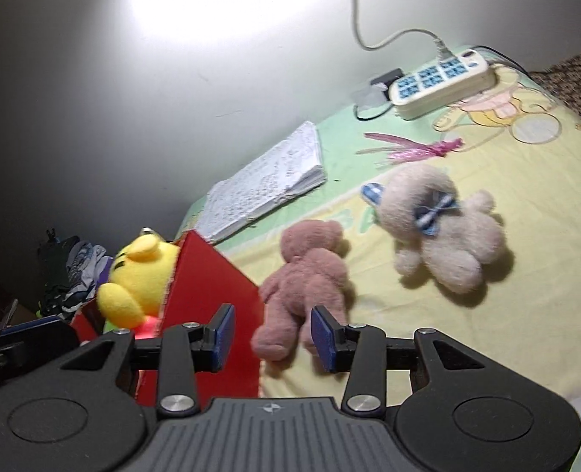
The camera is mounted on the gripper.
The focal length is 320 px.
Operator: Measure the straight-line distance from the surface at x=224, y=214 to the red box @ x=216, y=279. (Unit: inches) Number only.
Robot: 10.5
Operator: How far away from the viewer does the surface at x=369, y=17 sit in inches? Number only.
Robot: 18.6
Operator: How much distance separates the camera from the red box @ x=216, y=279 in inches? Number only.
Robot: 12.7
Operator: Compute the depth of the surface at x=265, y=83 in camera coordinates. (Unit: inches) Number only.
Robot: 23.0
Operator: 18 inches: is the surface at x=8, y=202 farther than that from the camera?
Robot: yes
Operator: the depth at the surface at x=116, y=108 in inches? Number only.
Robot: 24.7
